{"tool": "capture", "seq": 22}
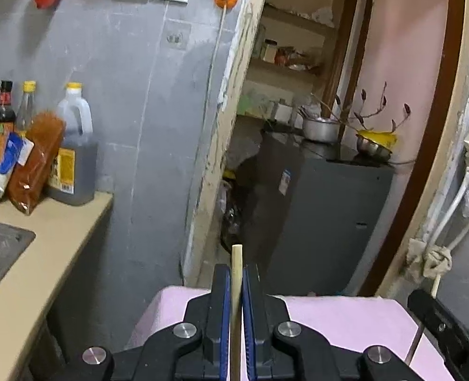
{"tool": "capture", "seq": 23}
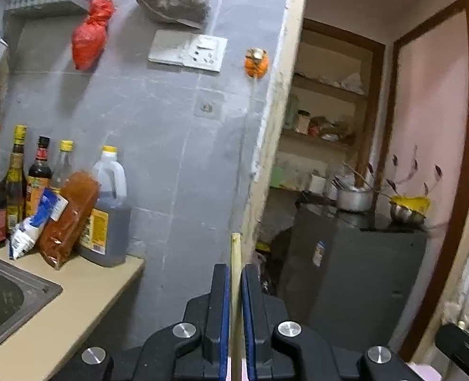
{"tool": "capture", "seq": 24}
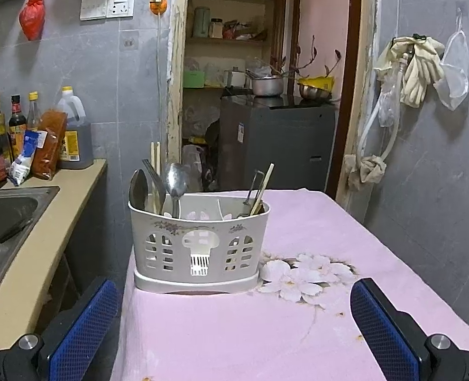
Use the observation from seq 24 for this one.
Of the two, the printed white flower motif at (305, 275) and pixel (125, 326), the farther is the printed white flower motif at (305, 275).
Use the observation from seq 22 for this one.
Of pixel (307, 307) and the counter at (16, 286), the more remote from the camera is pixel (307, 307).
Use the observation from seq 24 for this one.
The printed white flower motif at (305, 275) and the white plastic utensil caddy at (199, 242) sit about 19.8 cm from each other.
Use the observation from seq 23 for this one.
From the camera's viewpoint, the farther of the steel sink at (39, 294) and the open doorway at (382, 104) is the open doorway.
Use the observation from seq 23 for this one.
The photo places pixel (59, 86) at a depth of 62.0 cm.
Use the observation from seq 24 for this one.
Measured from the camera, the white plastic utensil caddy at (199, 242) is 36.0 cm away.
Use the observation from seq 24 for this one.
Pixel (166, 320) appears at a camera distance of 34.8 cm.
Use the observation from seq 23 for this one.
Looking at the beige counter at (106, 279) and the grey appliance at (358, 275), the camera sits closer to the beige counter.
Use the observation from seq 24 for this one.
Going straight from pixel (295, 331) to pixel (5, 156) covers 91.2 cm.
